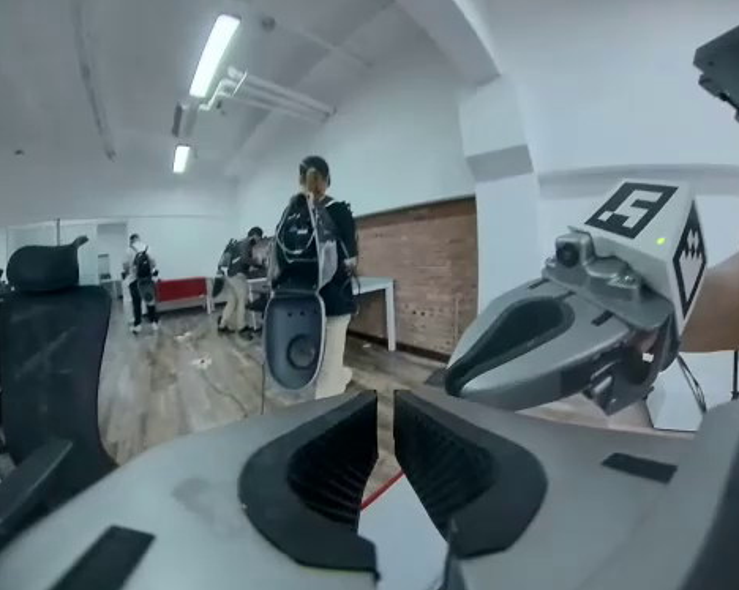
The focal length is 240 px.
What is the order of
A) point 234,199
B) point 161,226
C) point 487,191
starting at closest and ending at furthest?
point 487,191 < point 161,226 < point 234,199

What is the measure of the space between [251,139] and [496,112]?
3817 millimetres

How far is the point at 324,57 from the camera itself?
71.00 inches

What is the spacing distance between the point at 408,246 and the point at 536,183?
3.956 feet

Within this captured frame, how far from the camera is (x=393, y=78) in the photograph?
1.774 m

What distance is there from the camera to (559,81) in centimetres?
89.5

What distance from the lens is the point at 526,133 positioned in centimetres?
104.1

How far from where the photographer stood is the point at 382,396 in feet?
5.472

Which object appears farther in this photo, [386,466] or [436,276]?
[436,276]

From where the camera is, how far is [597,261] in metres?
0.121

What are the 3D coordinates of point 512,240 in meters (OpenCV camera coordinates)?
(0.925, -0.344, 1.377)

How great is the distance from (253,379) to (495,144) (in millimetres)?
2551

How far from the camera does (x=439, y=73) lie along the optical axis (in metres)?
1.482

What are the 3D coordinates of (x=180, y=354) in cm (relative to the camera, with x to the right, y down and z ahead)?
(-223.4, 73.5, 243.6)

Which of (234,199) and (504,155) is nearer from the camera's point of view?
(504,155)

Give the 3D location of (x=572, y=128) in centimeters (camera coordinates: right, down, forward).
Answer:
(121.4, -98.2, 95.4)

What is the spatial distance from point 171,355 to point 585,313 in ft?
11.152

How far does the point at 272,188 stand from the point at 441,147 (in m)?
3.002

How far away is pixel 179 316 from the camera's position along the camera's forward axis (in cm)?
420.8

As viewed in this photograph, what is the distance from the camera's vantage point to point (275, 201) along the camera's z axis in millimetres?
3592

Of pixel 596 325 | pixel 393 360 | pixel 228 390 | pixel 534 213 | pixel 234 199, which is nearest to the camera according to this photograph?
pixel 596 325

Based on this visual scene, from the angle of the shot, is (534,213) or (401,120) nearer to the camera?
(534,213)

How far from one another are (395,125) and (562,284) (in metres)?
2.336
